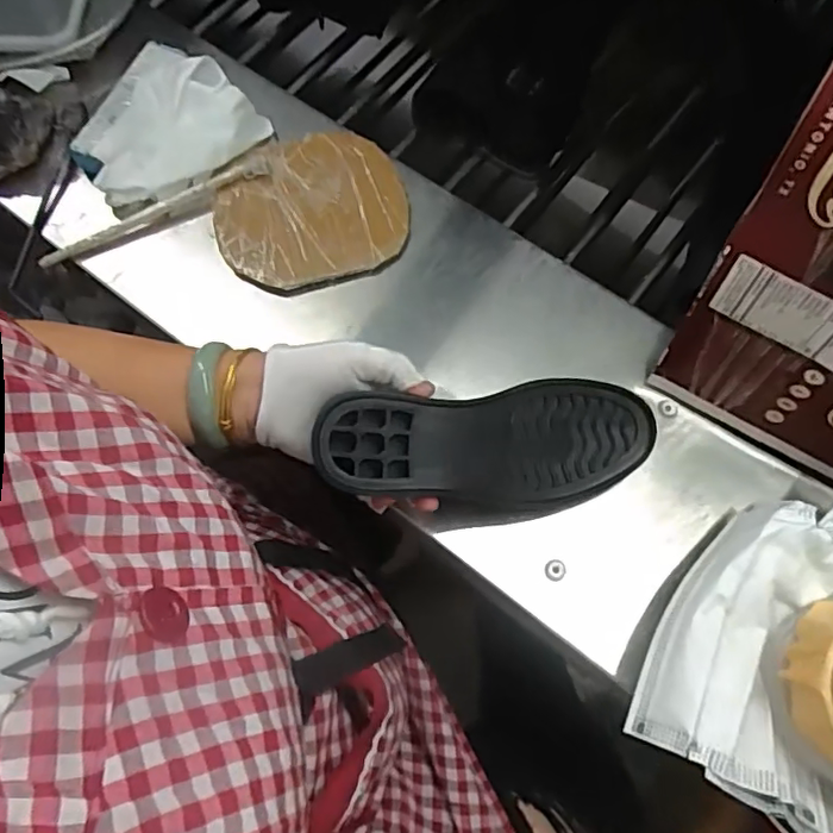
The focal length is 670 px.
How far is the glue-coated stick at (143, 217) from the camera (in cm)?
54.6
